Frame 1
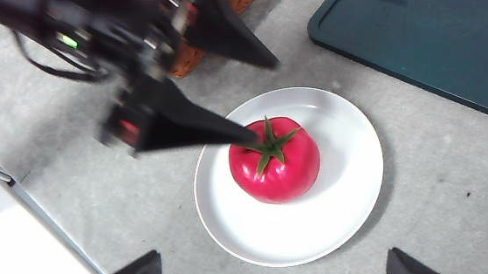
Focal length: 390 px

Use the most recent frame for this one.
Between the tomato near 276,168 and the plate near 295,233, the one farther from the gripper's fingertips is the plate.
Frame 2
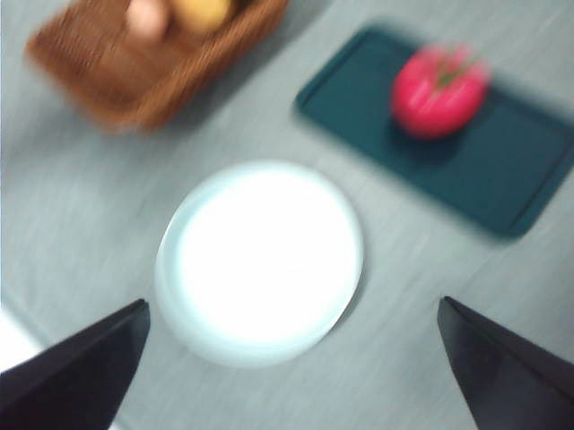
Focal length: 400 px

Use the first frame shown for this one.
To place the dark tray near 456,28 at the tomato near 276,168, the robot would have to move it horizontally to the left in the image.
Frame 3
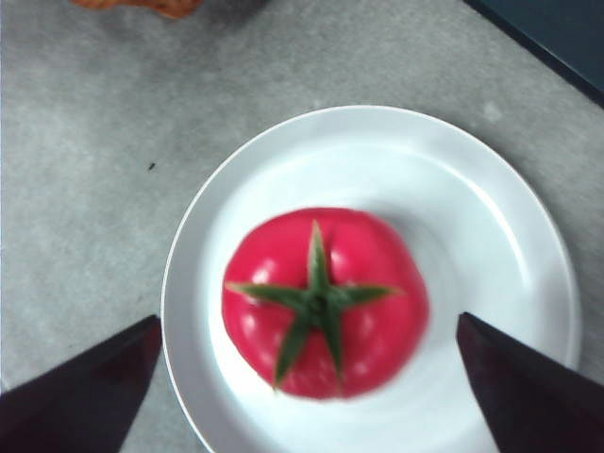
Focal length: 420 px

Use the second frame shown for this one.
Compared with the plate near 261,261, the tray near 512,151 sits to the right in the photo.
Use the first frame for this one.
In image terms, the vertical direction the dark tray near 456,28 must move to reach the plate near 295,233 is down.
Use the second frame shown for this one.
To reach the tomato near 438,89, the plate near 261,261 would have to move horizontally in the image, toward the right.
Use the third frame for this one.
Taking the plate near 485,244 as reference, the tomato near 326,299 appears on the left side in the photo.
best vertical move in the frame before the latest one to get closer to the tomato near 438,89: up
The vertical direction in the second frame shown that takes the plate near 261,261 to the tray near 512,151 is up.
